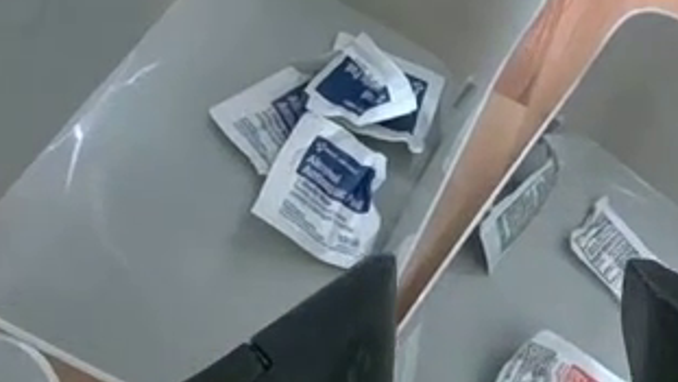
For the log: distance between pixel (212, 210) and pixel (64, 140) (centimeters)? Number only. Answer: 5.8
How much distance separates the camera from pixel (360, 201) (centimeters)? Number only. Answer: 27.2
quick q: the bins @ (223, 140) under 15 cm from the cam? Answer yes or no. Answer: no
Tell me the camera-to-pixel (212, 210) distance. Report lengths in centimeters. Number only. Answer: 26.9
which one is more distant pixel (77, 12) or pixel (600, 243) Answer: pixel (600, 243)
